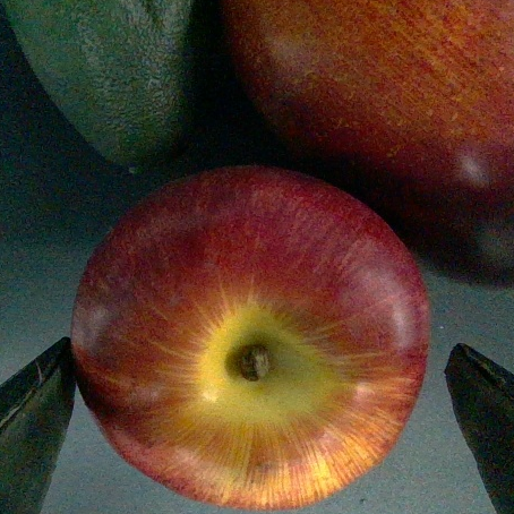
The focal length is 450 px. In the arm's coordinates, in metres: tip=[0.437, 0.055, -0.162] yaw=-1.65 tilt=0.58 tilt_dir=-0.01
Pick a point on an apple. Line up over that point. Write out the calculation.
Apple: at (253, 336)
Spot straight below the gripper: (259, 357)
Gap right in the image ≈ -0.003 m
Gap up in the image ≈ 0.007 m
Image right, in the arm's axes = (cos(yaw), sin(yaw)) = (cos(-1.65), sin(-1.65)) = (-0.079, -0.997)
Image up, in the arm's axes = (-sin(yaw), cos(yaw)) = (0.997, -0.079)
Move = gap right × image right + gap up × image up = -0.003 × (-0.079, -0.997) + 0.007 × (0.997, -0.079) = (0.007, 0.002) m
New position = tip + move = (0.437, 0.055) + (0.007, 0.002) = (0.444, 0.057) m
Distance to move = √(0.007² + 0.002²) = 0.007 m
Lined up before moving (within 0.02 m)? 0.007 < 0.02, so yes
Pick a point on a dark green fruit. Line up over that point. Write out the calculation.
Dark green fruit: at (105, 59)
Spot straight below the gripper: (259, 357)
Gap right in the image ≈ -0.035 m
Gap up in the image ≈ 0.064 m
Image right, in the arm's axes = (cos(yaw), sin(yaw)) = (cos(-1.65), sin(-1.65)) = (-0.079, -0.997)
Image up, in the arm's axes = (-sin(yaw), cos(yaw)) = (0.997, -0.079)
Move = gap right × image right + gap up × image up = -0.035 × (-0.079, -0.997) + 0.064 × (0.997, -0.079) = (0.067, 0.030) m
New position = tip + move = (0.437, 0.055) + (0.067, 0.030) = (0.504, 0.085) m
Distance to move = √(0.067² + 0.030²) = 0.073 m
Lined up before moving (within 0.02 m)? 0.073 ≥ 0.02, so no
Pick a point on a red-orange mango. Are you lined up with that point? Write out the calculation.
Red-orange mango: at (405, 105)
Spot straight below the gripper: (259, 357)
Gap right in the image ≈ 0.027 m
Gap up in the image ≈ 0.052 m
Image right, in the arm's axes = (cos(yaw), sin(yaw)) = (cos(-1.65), sin(-1.65)) = (-0.079, -0.997)
Image up, in the arm's axes = (-sin(yaw), cos(yaw)) = (0.997, -0.079)
Move = gap right × image right + gap up × image up = 0.027 × (-0.079, -0.997) + 0.052 × (0.997, -0.079) = (0.050, -0.031) m
New position = tip + move = (0.437, 0.055) + (0.050, -0.031) = (0.487, 0.024) m
Distance to move = √(0.050² + (-0.031)²) = 0.059 m
Lined up (within 0.02 m)? 0.059 ≥ 0.02, so no
